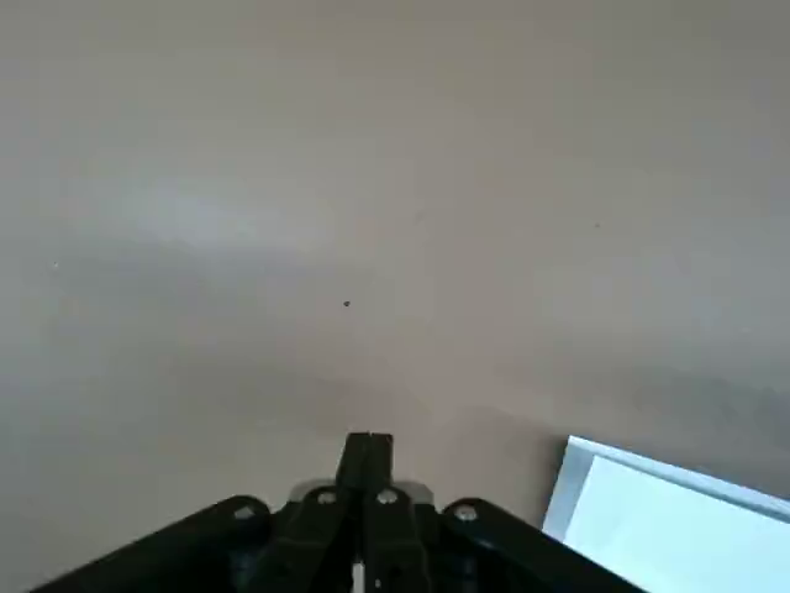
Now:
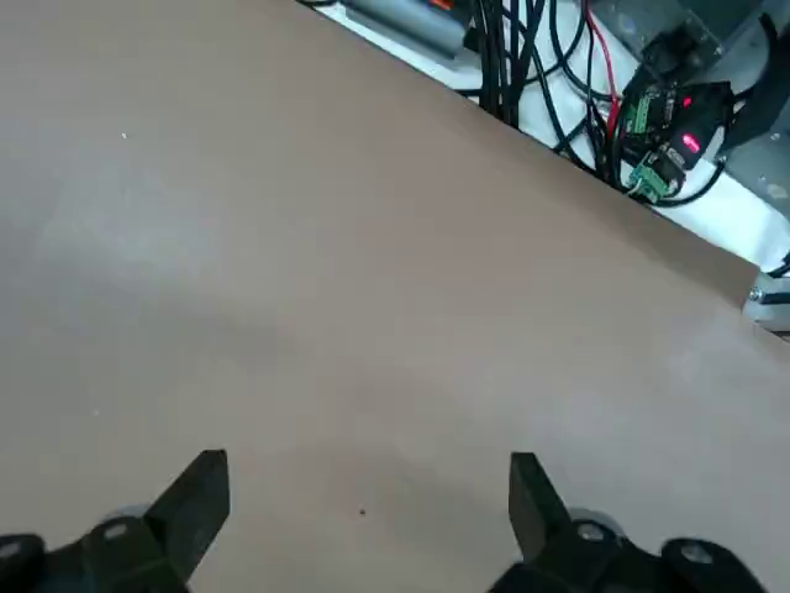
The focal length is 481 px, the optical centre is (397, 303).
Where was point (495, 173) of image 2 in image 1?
out of view
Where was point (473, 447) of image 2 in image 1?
[464, 188]
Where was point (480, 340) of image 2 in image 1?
[438, 49]
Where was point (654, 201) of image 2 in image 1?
out of view
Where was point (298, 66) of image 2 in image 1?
out of view
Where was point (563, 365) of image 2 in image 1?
[564, 43]
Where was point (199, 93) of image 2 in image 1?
out of view
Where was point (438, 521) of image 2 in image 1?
[443, 292]
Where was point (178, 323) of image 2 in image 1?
[100, 147]
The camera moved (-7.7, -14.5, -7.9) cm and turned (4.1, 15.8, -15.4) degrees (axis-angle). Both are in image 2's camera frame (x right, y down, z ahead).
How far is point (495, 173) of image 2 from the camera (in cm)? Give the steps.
Same point in image 1: out of view, so can't triangulate
Estimated depth ≈ 35.7 cm
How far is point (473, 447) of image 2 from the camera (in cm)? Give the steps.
Same point in image 1: (464, 188)
Lens distortion: small
With the camera's turn undone = (464, 188) rotated by (-4.1, -15.8, 15.4) degrees = (355, 228)
Disparity in y = 228 - 447 = -219 px
Pixels from centre = 228 - 303 = -75 px
Depth = (focal length * move down - pixels from centre * move ahead) / disparity = (481 * (-14.5) - (-75) * (-7.9)) / (-219) = (-6974.5 - 592.5) / (-219) = -7567 / (-219) = 34.6 cm
